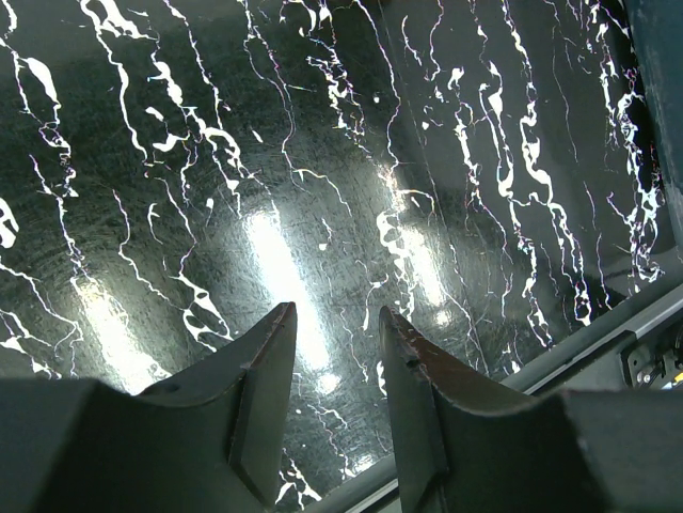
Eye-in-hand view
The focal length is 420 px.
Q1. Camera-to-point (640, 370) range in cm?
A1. Depth: 47.3 cm.

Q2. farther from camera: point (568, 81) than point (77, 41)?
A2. Yes.

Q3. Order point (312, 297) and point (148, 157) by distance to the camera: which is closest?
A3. It looks like point (148, 157) is nearer.

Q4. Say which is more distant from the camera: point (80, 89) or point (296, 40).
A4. Point (296, 40), by depth.

